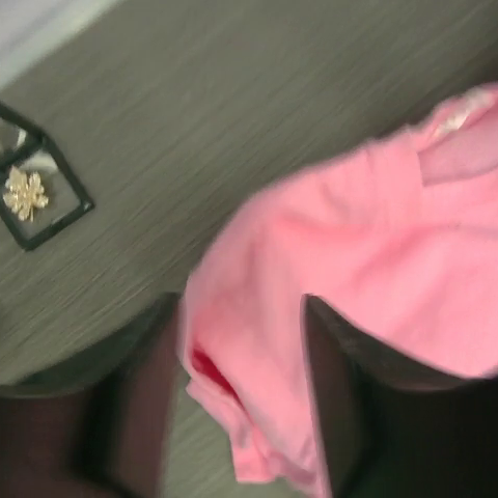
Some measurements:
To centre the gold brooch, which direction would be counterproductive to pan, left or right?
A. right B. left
A. right
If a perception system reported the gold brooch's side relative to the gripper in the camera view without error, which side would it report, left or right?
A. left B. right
A. left
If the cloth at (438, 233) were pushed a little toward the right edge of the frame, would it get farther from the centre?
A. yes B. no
A. yes
